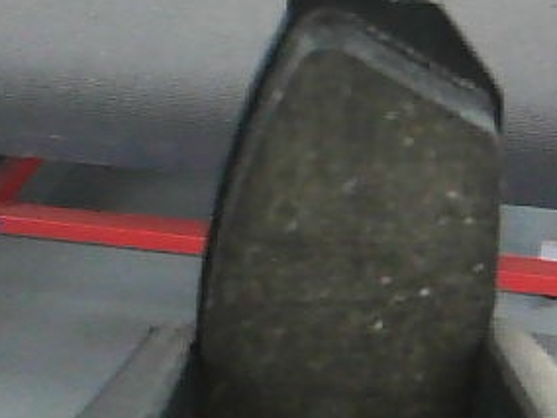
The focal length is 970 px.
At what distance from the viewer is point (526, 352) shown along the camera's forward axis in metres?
0.110

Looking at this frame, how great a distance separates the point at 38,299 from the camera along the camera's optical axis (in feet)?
5.818

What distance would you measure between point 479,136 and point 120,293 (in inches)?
67.00

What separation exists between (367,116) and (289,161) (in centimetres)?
1.0

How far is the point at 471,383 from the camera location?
114 millimetres

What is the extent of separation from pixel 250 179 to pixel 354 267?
1.6 cm

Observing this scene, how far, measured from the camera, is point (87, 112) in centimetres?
73.9

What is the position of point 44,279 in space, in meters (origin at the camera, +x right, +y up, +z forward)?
(-0.428, -0.128, 1.815)

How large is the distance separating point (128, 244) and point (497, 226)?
5.342 ft

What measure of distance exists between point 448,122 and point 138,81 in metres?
0.642

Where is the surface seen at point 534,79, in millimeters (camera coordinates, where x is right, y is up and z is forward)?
(185, 94, 689)

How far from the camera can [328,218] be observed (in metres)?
0.110

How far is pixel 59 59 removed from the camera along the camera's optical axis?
0.758 meters

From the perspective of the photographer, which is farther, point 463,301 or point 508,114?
point 508,114

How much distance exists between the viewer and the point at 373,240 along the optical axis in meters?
0.110

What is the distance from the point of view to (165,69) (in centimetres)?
73.3

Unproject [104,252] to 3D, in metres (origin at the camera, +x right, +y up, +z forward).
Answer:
(-0.329, -0.081, 1.871)

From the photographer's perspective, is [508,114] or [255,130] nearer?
[255,130]

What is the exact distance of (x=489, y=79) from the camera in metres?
0.114
